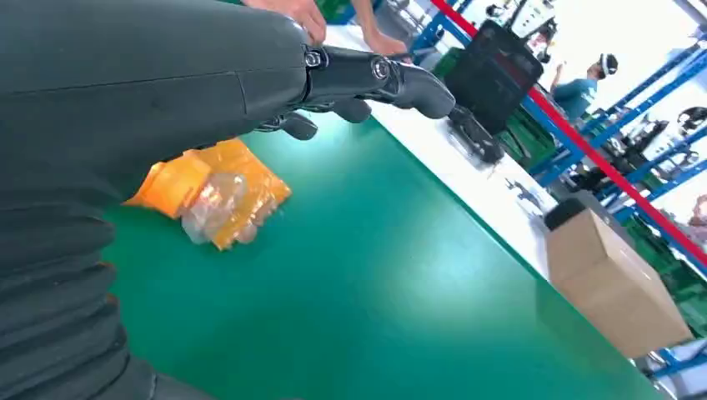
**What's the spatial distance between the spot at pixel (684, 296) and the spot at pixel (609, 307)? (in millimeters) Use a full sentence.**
The 3D distance between the spot at pixel (684, 296) and the spot at pixel (609, 307) comes to 2043 mm.

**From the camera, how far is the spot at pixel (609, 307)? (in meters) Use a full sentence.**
The depth of the spot at pixel (609, 307) is 0.646 m.

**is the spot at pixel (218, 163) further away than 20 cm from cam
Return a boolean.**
True

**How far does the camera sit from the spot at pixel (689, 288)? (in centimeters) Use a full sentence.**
The camera sees the spot at pixel (689, 288) at a depth of 203.7 cm.

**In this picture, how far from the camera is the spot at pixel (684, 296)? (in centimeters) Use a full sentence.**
The distance from the camera to the spot at pixel (684, 296) is 205.2 cm.

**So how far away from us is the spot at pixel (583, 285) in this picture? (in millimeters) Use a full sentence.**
Looking through the camera, the spot at pixel (583, 285) is about 653 mm away.

